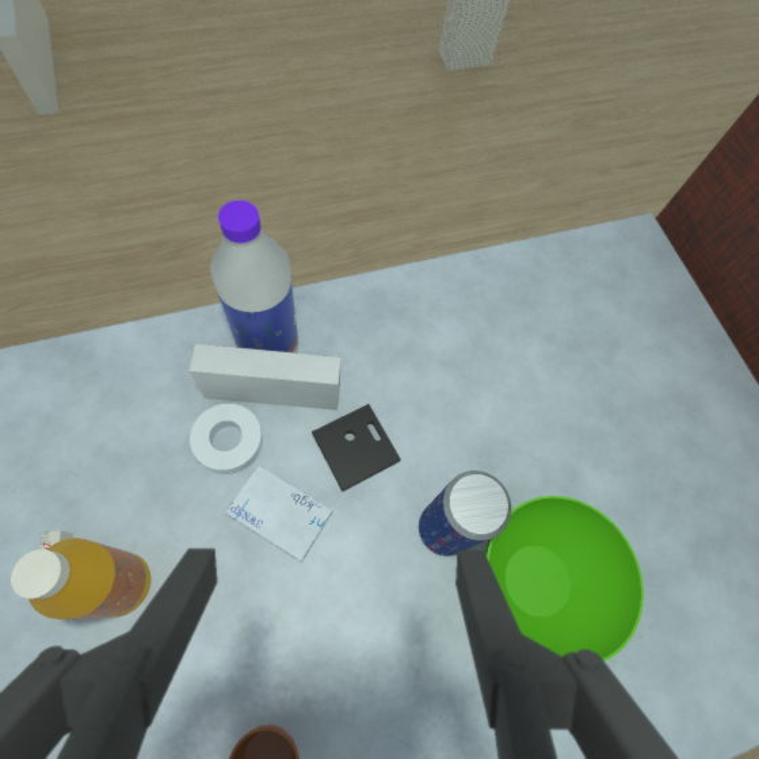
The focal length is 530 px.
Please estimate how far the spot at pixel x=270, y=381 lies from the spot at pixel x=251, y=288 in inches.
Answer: 4.0 in
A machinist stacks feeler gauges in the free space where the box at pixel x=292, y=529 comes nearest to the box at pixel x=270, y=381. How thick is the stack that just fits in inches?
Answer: 2.7 in
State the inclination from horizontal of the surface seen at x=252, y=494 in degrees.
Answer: 0°
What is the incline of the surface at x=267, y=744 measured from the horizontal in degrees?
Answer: 0°
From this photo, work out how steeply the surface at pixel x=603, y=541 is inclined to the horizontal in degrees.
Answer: 70°
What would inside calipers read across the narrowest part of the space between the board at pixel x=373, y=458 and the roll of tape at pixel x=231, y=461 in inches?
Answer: 2.0 in
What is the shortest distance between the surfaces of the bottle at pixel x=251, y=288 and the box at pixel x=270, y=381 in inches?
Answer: 0.3 in
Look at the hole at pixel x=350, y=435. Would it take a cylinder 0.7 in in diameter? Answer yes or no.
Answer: no
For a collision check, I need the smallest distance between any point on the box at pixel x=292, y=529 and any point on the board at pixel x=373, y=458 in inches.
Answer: 0.9 in
